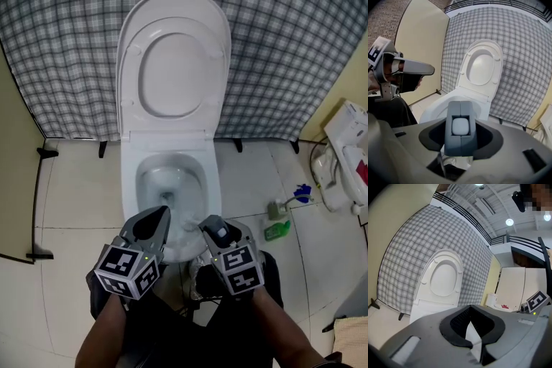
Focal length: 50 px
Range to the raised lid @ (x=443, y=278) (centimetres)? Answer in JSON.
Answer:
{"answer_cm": 50}
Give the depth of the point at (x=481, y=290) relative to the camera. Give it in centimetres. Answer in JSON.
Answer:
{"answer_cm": 116}
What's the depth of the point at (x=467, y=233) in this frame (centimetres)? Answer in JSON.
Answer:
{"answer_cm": 85}
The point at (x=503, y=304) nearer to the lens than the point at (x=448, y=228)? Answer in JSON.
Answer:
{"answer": false}
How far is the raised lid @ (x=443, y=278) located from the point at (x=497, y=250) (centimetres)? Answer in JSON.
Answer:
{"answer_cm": 273}
